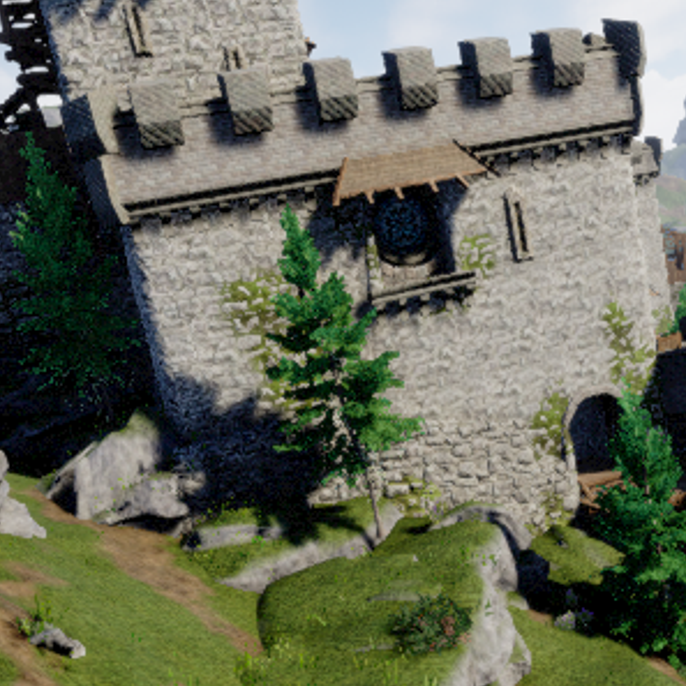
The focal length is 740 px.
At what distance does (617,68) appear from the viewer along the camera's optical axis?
29.4m

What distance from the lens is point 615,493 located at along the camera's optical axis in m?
21.1

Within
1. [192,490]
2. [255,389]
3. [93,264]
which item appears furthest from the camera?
[93,264]

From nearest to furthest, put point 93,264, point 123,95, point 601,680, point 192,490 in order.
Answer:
point 601,680 → point 192,490 → point 123,95 → point 93,264

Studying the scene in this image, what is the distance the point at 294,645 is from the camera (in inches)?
713

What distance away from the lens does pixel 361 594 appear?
19.9 m

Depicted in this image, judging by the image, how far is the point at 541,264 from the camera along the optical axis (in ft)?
95.4

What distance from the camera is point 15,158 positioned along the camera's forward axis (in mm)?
36295

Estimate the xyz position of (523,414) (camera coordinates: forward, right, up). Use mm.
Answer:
(28947, 7150, -2927)

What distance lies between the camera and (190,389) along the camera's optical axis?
25.6 metres

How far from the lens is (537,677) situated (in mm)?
18932

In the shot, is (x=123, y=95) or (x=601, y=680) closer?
(x=601, y=680)

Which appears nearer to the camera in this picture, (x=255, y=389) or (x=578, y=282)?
(x=255, y=389)

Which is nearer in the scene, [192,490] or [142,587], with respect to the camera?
[142,587]

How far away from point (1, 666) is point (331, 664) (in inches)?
300

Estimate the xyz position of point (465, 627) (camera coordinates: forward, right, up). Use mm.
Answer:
(17148, 2968, -6889)

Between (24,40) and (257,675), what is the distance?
87.1 ft

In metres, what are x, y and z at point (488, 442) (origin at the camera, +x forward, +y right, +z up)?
(28.24, 5.66, -3.93)

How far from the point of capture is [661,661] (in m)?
20.6

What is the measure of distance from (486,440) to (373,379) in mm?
7991

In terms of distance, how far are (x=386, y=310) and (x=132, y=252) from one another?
908 cm

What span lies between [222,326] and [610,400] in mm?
16369

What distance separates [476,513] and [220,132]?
15180 mm
